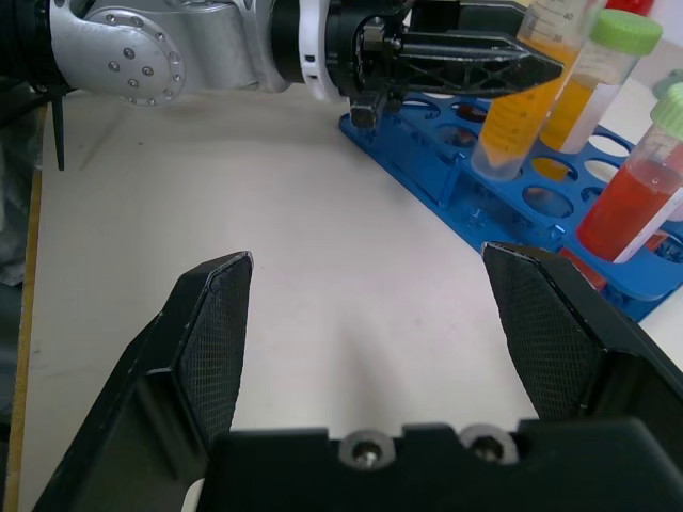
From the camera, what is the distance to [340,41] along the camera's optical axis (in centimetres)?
19.9

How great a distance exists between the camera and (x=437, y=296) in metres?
0.233

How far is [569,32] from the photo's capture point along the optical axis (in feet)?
0.624

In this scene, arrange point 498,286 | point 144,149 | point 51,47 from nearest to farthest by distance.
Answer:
point 498,286 → point 51,47 → point 144,149

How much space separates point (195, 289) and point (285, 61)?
18.5 cm

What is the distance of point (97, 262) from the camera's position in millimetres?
214

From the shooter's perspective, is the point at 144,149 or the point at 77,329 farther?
the point at 144,149

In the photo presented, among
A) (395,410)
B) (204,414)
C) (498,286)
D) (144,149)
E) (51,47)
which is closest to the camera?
(204,414)

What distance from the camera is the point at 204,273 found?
8.0cm

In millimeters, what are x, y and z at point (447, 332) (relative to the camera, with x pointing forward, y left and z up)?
(216, -57, -39)

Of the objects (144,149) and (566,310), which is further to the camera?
(144,149)

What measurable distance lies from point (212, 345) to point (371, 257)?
0.176 meters

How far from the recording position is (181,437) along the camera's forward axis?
2.60 inches

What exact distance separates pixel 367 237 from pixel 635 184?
135 mm

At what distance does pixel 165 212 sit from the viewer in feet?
0.798

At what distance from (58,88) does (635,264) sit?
1.060 feet

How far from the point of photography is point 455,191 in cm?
26.1

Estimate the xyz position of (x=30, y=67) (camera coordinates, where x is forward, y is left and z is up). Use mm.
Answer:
(227, 166, 102)

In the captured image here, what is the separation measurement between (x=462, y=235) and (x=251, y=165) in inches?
5.73

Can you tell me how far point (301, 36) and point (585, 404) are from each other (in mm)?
195

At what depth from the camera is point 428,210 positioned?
0.284 m

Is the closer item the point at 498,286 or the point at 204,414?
the point at 204,414

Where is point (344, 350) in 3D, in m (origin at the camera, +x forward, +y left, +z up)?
(0.199, -0.004, -0.044)
